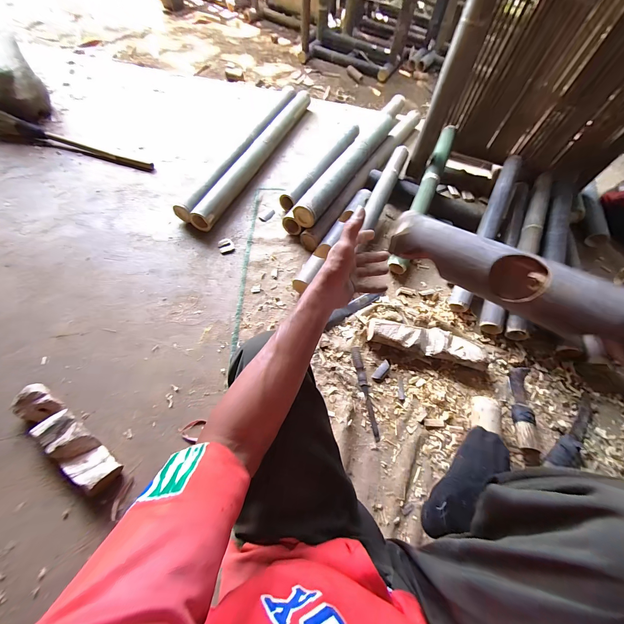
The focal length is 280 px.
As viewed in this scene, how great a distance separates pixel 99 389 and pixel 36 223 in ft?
1.993

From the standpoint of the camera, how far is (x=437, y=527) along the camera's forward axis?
49.8 cm

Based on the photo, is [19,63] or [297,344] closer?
[297,344]

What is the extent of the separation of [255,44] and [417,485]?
2929 mm

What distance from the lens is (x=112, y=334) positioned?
0.767 meters

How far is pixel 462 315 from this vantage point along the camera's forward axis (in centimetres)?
84.2

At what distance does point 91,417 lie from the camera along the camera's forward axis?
0.663m

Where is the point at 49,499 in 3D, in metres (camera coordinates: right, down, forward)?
(-0.552, 0.396, 0.587)

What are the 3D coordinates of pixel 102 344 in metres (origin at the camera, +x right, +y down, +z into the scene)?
(-0.562, 0.087, 0.747)

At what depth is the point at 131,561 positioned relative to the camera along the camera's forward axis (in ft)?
0.619

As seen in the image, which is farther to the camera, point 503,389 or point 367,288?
point 503,389

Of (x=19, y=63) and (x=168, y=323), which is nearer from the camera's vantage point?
(x=168, y=323)

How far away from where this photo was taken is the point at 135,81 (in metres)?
1.464

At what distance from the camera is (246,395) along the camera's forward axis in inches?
12.82

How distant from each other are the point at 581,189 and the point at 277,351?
1.420 metres

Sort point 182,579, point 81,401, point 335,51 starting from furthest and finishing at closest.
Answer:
point 335,51
point 81,401
point 182,579

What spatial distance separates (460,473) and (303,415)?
1.277ft

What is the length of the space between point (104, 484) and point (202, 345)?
0.353 m

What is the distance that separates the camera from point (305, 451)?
0.408 metres

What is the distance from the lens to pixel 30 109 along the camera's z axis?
1.074 metres

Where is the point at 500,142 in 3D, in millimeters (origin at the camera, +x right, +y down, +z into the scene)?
(752, -672, 1092)

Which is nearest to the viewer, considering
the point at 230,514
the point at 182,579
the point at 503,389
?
the point at 182,579

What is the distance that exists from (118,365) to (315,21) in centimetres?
264.6
